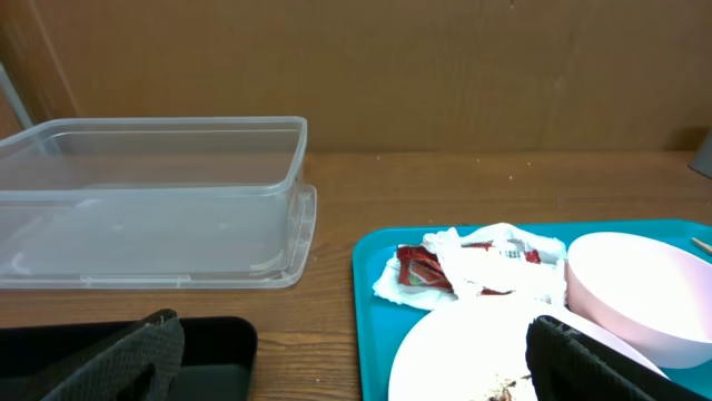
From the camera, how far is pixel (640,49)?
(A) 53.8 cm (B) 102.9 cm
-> (A)
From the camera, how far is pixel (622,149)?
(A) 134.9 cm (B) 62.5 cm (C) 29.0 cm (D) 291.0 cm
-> (B)
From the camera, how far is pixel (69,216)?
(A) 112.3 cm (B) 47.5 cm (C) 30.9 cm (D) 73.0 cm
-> (C)
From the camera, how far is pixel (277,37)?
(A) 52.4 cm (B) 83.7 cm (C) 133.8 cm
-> (A)
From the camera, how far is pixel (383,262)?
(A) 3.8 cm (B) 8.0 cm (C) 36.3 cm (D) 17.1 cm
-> (C)
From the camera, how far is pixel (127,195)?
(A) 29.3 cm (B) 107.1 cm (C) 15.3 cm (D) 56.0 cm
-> (A)
